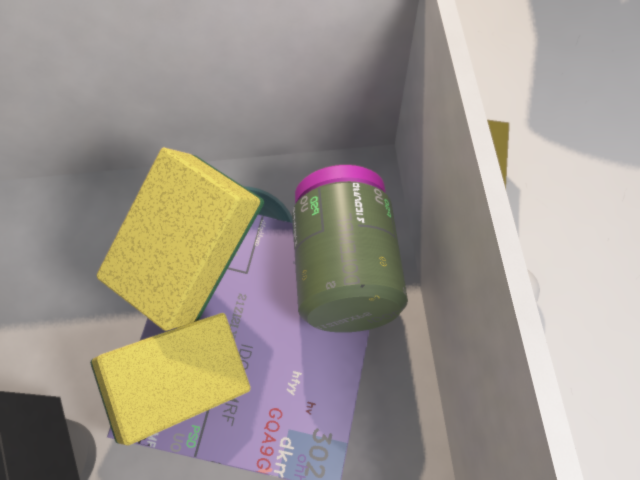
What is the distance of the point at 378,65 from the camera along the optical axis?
0.466m

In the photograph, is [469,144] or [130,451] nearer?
[469,144]

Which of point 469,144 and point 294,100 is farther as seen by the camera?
point 294,100

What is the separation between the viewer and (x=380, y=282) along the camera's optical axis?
0.372 m

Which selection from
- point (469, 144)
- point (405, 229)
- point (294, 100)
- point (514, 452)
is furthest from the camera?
point (405, 229)

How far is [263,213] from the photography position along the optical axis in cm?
53.1

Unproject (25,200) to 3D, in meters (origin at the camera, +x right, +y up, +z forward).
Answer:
(-0.290, 0.039, 0.555)

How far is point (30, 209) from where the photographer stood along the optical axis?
0.550 meters

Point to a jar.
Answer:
(346,251)

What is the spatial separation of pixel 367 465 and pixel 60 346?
0.281 metres

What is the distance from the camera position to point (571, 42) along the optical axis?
0.627 m

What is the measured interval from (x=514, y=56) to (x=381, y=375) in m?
0.384

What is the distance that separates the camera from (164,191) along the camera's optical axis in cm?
36.4

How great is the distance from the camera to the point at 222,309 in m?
0.442

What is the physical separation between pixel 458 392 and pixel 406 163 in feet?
0.703

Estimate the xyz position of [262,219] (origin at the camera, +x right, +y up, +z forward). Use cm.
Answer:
(-4.8, 1.7, 47.2)

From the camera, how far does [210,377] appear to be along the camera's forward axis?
384 millimetres

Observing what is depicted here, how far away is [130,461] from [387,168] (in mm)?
349
